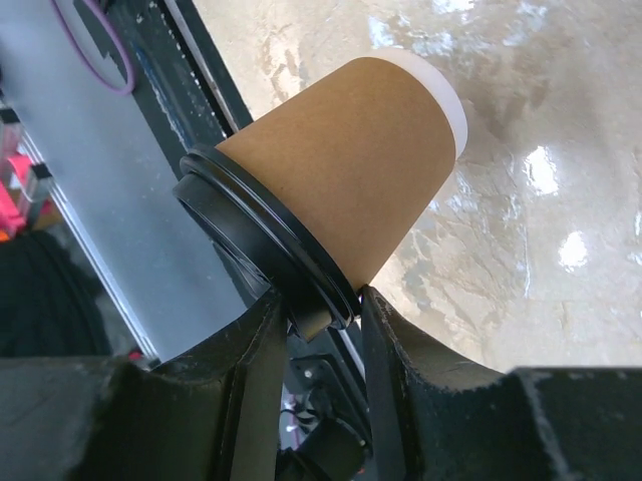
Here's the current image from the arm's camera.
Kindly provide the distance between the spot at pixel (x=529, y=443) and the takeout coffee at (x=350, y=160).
11.7 centimeters or so.
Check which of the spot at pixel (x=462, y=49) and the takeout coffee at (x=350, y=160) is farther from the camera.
The spot at pixel (x=462, y=49) is farther.
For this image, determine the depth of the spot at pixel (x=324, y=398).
Looks like 42.8 centimeters.
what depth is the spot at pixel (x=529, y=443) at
Estimated at 3.2 centimeters.
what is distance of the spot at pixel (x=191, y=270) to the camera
That's 52.3 centimeters.
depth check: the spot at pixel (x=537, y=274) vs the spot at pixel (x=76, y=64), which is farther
The spot at pixel (x=76, y=64) is more distant.
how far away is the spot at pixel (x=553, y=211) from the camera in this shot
It's about 22.1 centimeters away.
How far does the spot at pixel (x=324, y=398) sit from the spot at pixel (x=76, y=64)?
Estimated: 50.5 centimeters.
